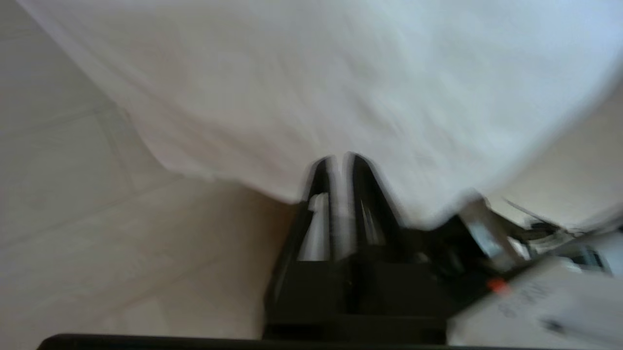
Under 1 m from the camera, the point at <64, 330>?
a: Yes
b: No
Answer:
a
distance camera the point at <101, 312>
a: 0.660 m
b: 2.351 m
c: 0.349 m
d: 1.246 m
Answer:
a
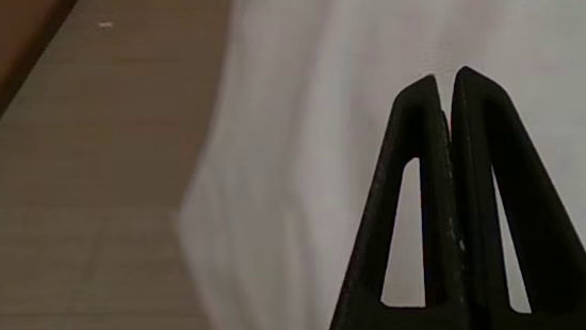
Under 0.14 m from the camera, the point at <550, 93>?
a: No
b: Yes
Answer:
a
distance camera the point at <558, 44>
a: 0.228 m
b: 0.123 m
Answer:
a
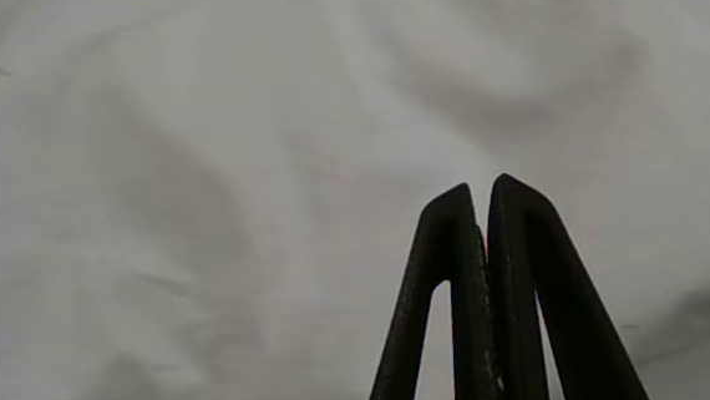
Under 0.4 m from the camera, the point at <657, 327>?
a: No
b: Yes
Answer:
b
distance camera the point at <13, 254>
a: 0.248 m
b: 0.114 m
Answer:
a
